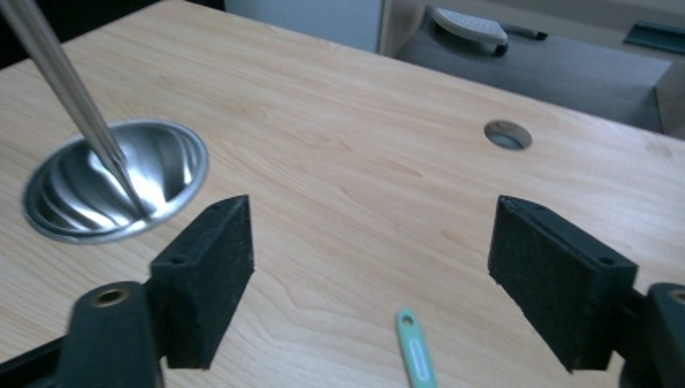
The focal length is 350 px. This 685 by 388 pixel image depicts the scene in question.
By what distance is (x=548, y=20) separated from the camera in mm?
1144

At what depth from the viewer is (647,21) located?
1.037 m

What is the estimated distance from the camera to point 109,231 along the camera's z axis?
10.48 inches

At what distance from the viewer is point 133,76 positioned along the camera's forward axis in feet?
1.342

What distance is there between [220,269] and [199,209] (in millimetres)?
229

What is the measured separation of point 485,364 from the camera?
0.217 metres

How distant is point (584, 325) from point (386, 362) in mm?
168

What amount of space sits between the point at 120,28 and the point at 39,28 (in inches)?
12.96

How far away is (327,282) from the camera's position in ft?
0.820

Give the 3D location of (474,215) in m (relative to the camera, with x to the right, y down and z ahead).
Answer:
(0.111, 0.019, 0.294)

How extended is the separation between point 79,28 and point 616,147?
5.618 ft

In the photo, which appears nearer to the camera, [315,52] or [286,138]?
[286,138]

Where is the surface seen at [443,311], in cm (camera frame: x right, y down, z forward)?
(6.9, 8.0, 23.9)

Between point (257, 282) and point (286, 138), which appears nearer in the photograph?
point (257, 282)

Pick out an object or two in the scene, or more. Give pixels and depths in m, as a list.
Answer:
- teal handle (414, 353): 0.213 m

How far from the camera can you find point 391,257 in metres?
0.265

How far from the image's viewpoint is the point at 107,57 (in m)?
0.434
